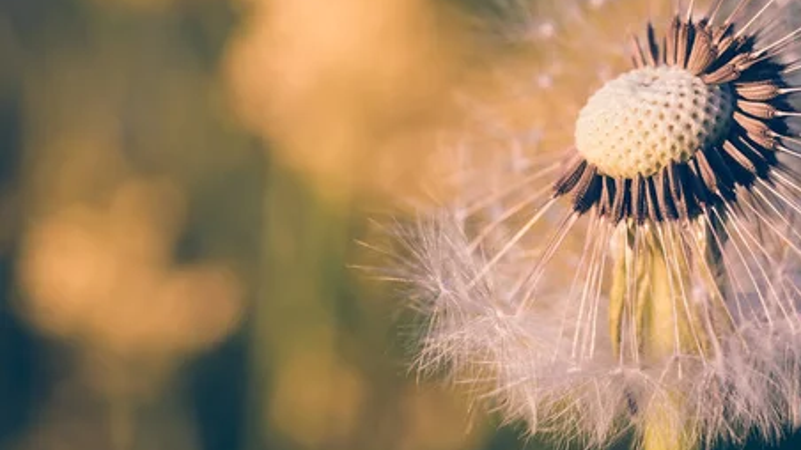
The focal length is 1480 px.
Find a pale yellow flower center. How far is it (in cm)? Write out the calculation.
Position in the image: (651, 121)
Endpoints: (576, 142), (734, 98)
Span in the image = √((734 − 576)² + (142 − 98)²) = 164 px
Real span ≈ 1.1 cm
Distance from the camera = focal length × real span ÷ span in the image = 1480 × 1.1 ÷ 164 = 9.9 cm
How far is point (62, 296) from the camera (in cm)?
12.8
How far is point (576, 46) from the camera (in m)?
0.124
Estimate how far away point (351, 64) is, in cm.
13.1
